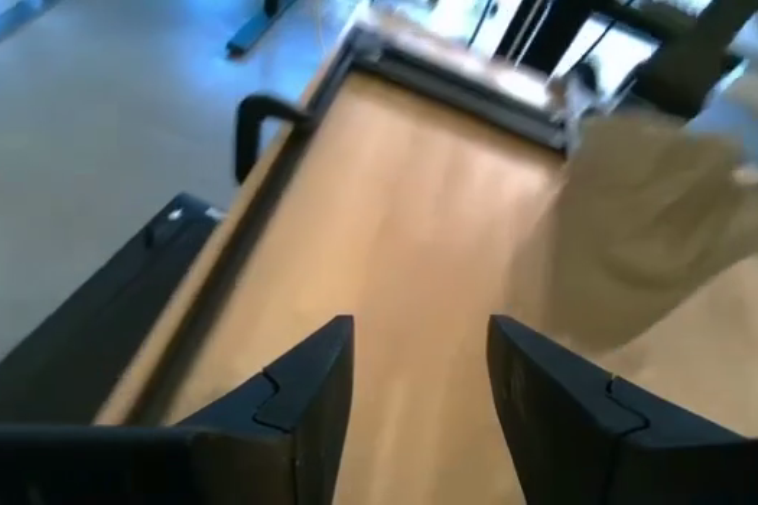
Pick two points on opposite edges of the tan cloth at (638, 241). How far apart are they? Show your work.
True size ≈ 16.3 cm
Opposite edges: (576, 152), (680, 301)
Size in the image = √((680 − 576)² + (301 − 152)²) = 182 px
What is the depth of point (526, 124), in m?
0.624
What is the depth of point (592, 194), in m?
0.391
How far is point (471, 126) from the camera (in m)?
0.607
